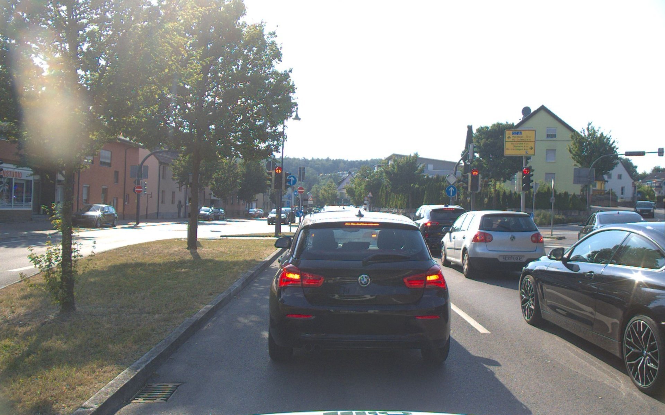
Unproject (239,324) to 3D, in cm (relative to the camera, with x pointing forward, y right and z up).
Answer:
(727, -128, -150)

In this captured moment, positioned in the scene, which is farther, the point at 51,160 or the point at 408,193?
the point at 408,193

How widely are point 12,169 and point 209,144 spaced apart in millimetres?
25310

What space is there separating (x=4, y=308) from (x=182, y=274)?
162 inches

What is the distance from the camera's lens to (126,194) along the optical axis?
53.6 meters

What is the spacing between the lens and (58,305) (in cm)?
689

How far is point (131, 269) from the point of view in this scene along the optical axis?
12179 mm

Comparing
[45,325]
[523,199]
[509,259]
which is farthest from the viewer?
[523,199]

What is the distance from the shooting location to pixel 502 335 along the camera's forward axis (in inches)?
265

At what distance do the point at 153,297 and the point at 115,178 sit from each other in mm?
45369

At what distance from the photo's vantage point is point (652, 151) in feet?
167

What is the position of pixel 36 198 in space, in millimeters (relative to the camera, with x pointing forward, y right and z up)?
(40009, -21569, 394)

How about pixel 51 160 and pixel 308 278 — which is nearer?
pixel 308 278

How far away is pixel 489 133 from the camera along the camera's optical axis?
179ft

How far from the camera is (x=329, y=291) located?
487 cm

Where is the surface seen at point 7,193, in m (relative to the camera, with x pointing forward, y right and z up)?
(36.78, -21.72, 0.69)

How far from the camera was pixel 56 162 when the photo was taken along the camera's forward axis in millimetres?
31347

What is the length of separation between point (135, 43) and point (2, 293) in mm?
4864

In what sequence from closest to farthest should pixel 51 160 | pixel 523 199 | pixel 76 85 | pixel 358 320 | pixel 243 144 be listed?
pixel 358 320
pixel 76 85
pixel 243 144
pixel 51 160
pixel 523 199

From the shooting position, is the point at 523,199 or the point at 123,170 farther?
the point at 523,199

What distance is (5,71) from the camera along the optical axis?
587 cm

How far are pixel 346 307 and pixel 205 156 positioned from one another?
11.7 m

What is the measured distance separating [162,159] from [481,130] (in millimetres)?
34426
